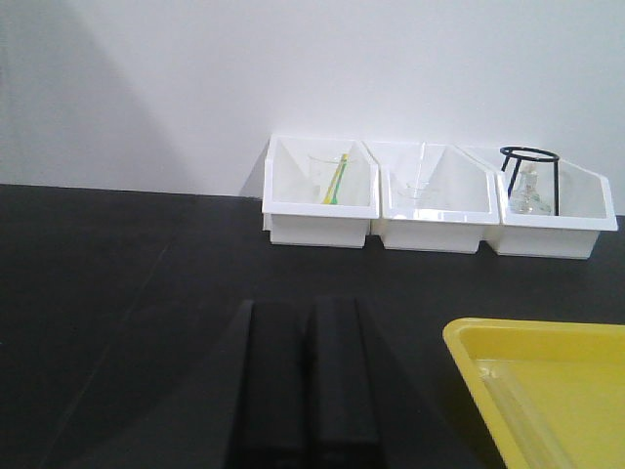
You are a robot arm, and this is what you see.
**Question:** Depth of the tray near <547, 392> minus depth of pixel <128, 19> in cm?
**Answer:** -34.4

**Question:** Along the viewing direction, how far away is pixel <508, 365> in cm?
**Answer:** 42.9

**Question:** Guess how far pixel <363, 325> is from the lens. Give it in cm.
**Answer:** 10.0

